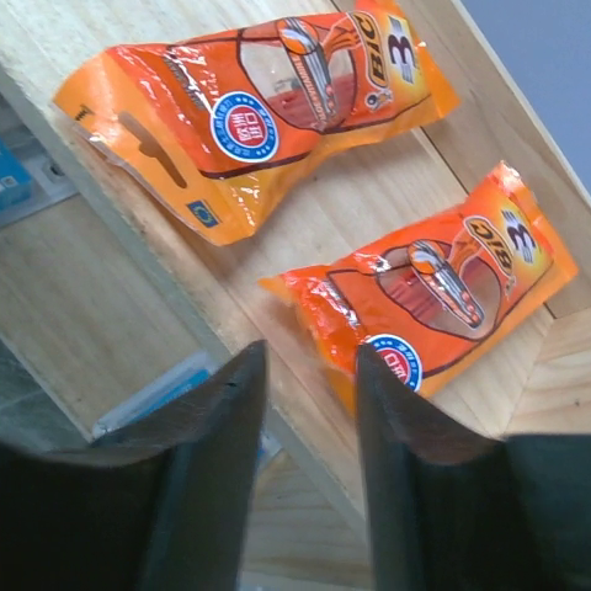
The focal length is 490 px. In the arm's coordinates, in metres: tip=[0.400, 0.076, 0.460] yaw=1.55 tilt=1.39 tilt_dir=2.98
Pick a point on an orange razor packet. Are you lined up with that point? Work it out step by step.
Orange razor packet: pixel (441, 288)
Where the gripper would land, going straight down: (270, 371)
Gap right in the image ≈ 0.062 m
Gap up in the image ≈ 0.039 m
Image right, in the arm's axes = (cos(yaw), sin(yaw)) = (cos(1.55), sin(1.55)) = (0.021, 1.000)
Image up, in the arm's axes = (-sin(yaw), cos(yaw)) = (-1.000, 0.021)
Move = gap right × image right + gap up × image up = 0.062 × (0.021, 1.000) + 0.039 × (-1.000, 0.021) = (-0.038, 0.063) m
New position = tip + move = (0.400, 0.076) + (-0.038, 0.063) = (0.362, 0.139) m
Length of the move = √((-0.038)² + 0.063²) = 0.074 m
Lined up (within 0.02 m)? 0.074 ≥ 0.02, so no
